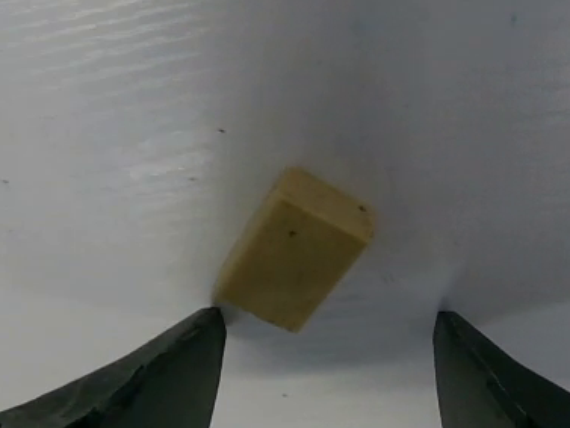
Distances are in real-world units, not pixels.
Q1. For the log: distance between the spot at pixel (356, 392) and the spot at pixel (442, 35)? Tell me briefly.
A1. I get 3.8 inches.

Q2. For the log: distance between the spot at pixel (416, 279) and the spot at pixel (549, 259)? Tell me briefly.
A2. I get 1.2 inches.

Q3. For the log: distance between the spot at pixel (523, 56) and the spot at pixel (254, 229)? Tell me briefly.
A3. I get 2.4 inches.

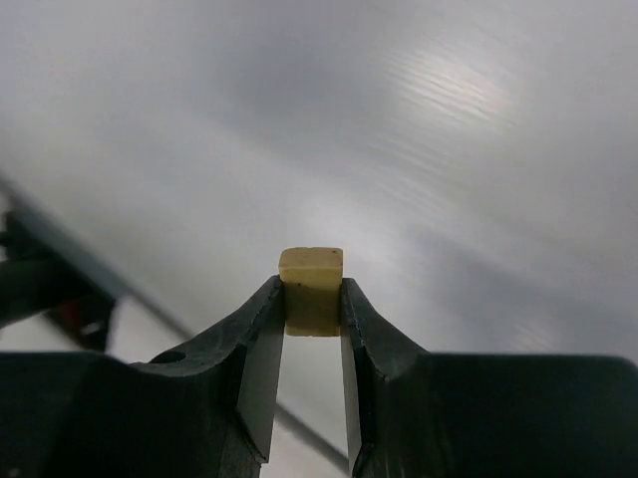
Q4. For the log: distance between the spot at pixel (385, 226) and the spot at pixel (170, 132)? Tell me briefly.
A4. I get 7.1 inches.

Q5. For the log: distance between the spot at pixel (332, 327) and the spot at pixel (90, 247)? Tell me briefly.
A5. I get 13.1 inches.

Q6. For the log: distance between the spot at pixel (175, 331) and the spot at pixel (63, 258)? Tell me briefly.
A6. I get 6.5 inches.

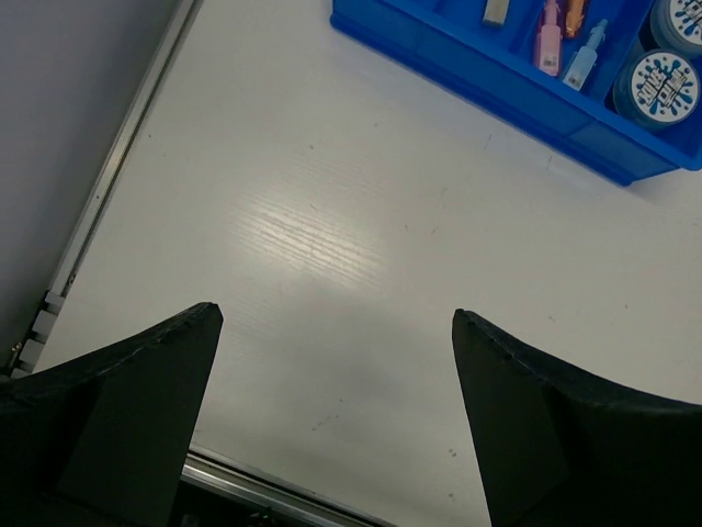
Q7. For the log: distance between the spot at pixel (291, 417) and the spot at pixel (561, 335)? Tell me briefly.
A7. I get 10.6 inches.

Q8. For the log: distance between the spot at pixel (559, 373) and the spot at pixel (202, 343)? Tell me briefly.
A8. I get 4.0 inches.

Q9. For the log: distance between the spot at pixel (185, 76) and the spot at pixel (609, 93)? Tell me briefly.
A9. I get 15.0 inches.

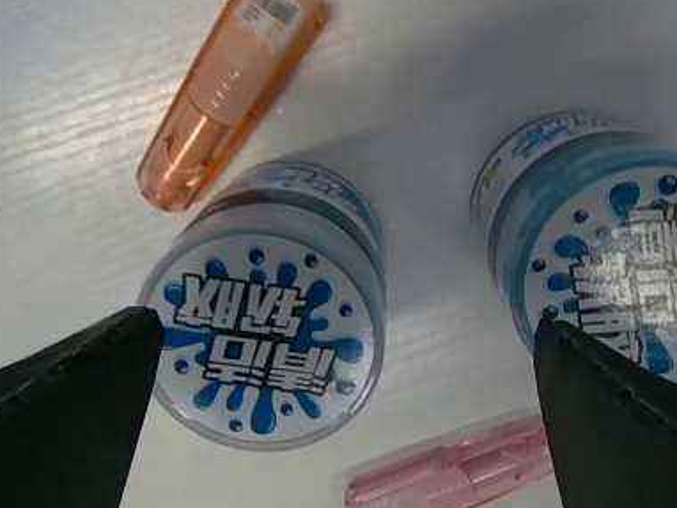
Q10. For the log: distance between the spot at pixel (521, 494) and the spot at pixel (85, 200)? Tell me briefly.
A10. I get 7.7 inches.

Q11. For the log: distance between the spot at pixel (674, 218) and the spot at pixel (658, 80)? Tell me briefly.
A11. I get 3.0 inches.

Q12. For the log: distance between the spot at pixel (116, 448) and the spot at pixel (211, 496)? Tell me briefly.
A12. I get 6.1 inches.

